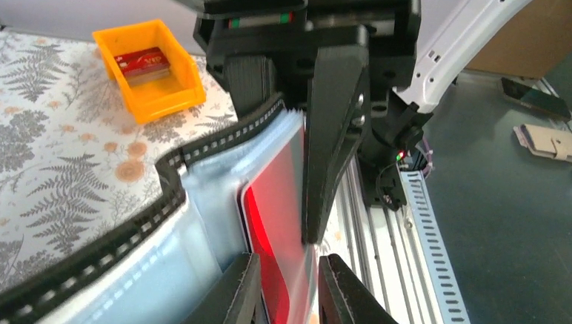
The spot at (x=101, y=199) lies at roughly 44.3 cm from the camera.
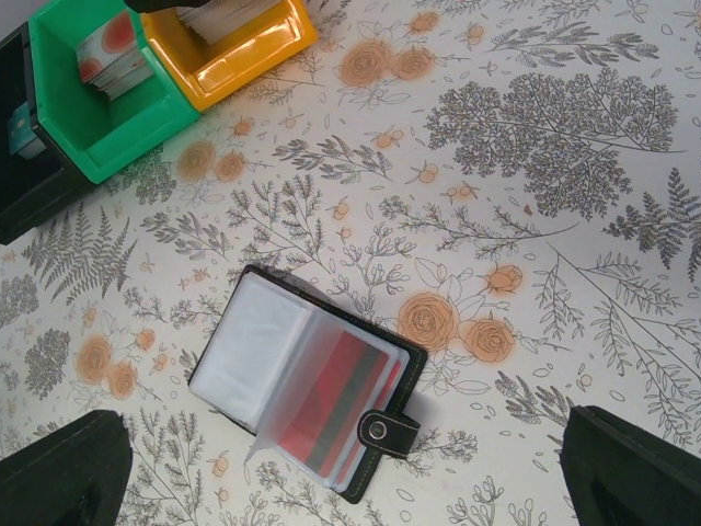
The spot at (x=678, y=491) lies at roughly 6.5 cm from the camera.
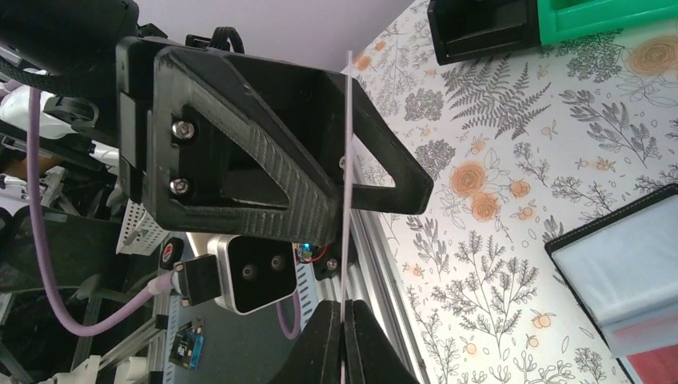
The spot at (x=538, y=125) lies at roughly 35.4 cm from the camera.
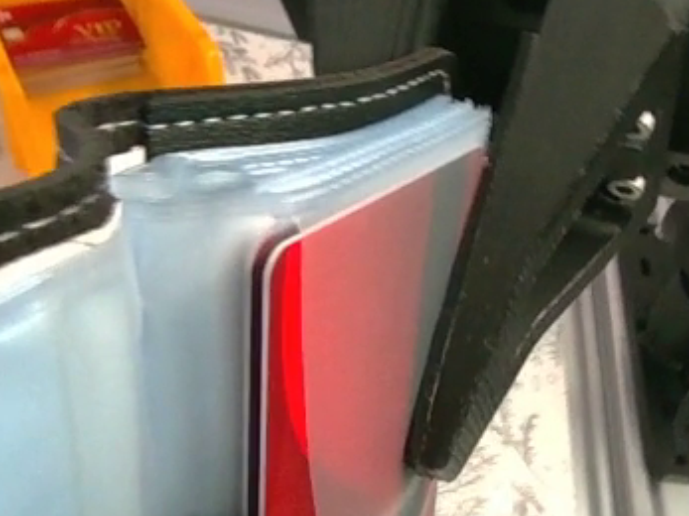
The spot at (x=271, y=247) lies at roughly 8.4 cm from the camera.
